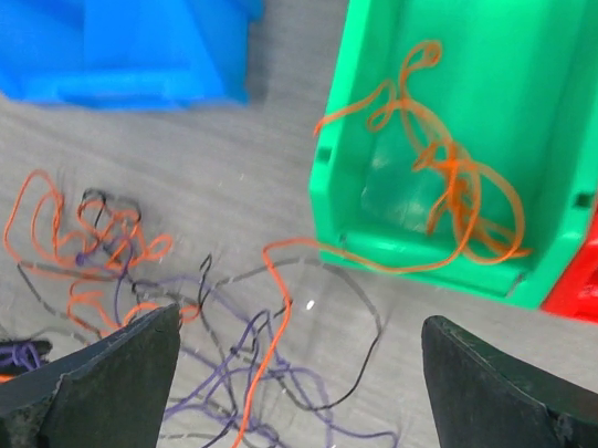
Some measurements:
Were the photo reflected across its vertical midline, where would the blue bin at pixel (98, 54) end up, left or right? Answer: right
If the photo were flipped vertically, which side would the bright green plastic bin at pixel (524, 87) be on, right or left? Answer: right
